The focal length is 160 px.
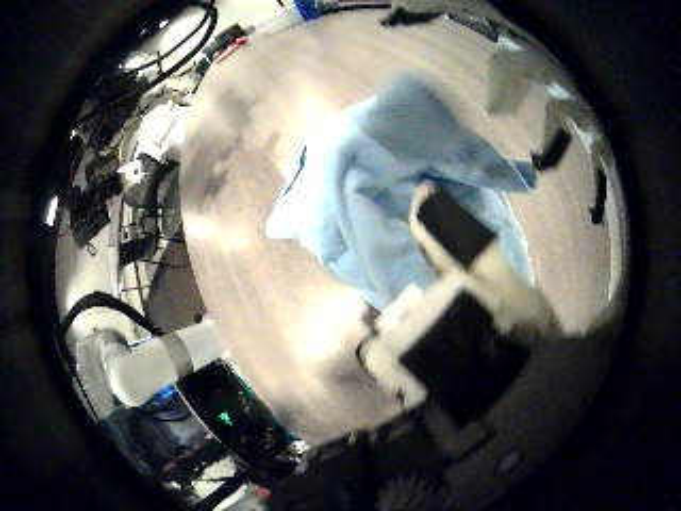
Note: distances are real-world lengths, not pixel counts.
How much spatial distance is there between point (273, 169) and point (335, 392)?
11.85 inches

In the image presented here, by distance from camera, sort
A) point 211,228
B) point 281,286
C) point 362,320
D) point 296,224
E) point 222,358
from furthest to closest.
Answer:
point 222,358, point 211,228, point 281,286, point 362,320, point 296,224

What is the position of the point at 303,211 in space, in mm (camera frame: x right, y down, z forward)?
(-21, -27, 106)

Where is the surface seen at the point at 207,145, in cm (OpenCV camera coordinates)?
(-26.6, -22.1, 23.7)

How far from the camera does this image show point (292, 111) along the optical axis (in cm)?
18.4

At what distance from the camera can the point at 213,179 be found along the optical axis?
221 mm

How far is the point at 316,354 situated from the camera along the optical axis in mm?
169

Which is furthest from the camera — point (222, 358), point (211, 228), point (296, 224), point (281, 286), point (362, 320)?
point (222, 358)

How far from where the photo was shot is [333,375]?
6.45 inches

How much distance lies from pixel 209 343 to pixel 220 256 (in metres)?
0.23

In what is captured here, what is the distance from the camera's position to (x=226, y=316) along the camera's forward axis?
20.7 centimetres

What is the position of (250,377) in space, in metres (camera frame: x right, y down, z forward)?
(-0.139, 0.209, 0.199)

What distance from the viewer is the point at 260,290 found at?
0.19 m

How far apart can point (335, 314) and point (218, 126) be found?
1.380 ft

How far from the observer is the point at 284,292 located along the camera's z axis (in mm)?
180

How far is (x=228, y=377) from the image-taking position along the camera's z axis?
1.080ft

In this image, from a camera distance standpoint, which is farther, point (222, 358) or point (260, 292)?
point (222, 358)

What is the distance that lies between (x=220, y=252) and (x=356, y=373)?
9.79 inches

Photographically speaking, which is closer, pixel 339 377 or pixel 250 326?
pixel 339 377

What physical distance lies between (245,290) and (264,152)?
0.19 metres

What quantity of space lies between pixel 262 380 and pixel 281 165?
31.4 centimetres

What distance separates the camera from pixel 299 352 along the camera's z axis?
0.17 metres

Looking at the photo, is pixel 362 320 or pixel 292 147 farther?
pixel 292 147
